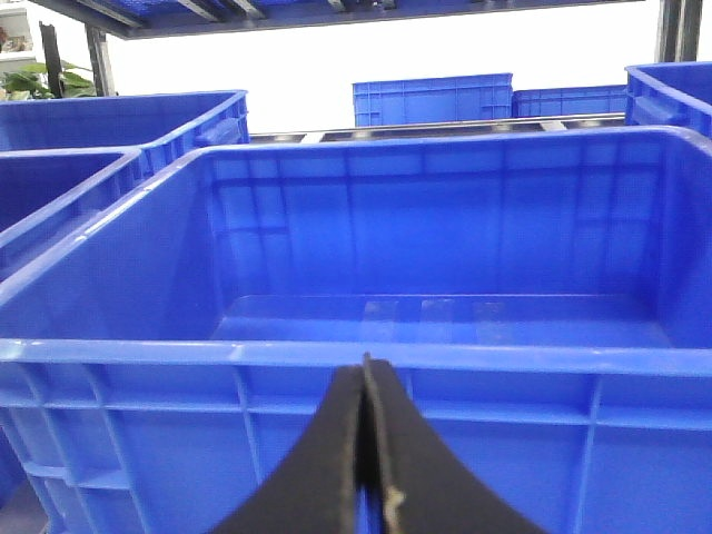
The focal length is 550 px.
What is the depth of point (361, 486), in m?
0.089
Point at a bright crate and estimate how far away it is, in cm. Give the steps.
Position in the image: (461, 97)
Opposite edges: (354, 104), (510, 95)
Size in the image = sqrt((510 - 354)^2 + (104 - 95)^2) = 156 px
Actual size: about 42.0 cm
Depth = focal length * actual size / size in the image = 550 * 42.0 / 156 = 148.1 cm
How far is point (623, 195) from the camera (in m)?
0.481
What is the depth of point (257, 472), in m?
0.245
